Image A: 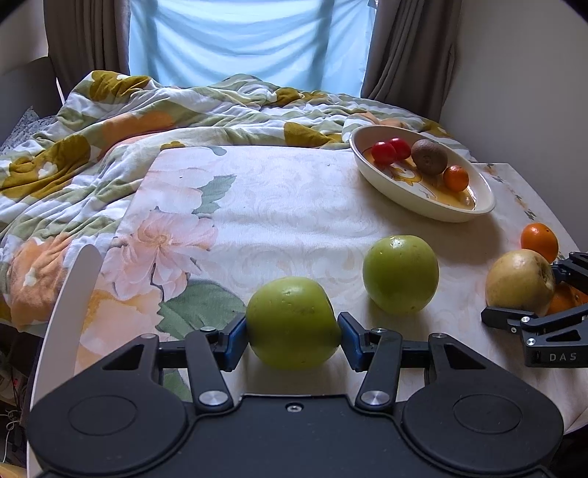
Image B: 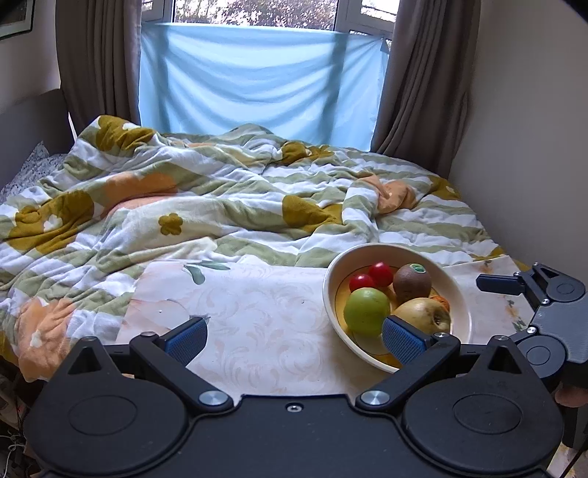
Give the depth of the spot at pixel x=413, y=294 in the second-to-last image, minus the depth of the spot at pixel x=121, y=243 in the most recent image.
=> -40.8 cm
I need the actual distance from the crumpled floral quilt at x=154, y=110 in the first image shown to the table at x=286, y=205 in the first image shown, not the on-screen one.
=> 67.7 cm
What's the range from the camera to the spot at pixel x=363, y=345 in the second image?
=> 27.0 cm
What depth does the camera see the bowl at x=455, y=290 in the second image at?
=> 31.4 cm
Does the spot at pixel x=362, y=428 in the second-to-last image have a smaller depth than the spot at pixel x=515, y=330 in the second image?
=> yes
